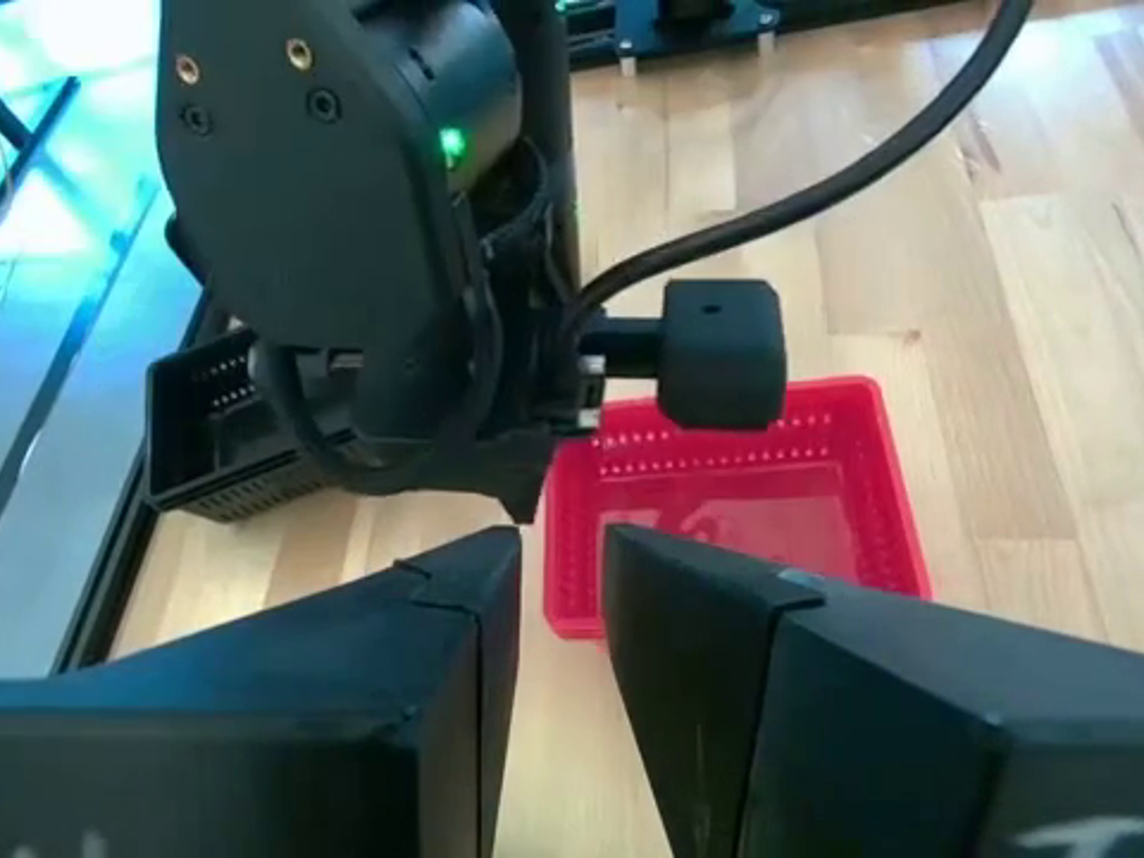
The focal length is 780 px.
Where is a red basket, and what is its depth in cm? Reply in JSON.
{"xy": [785, 496], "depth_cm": 38.6}
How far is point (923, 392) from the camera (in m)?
0.414
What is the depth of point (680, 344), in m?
0.239
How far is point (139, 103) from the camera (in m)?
2.824
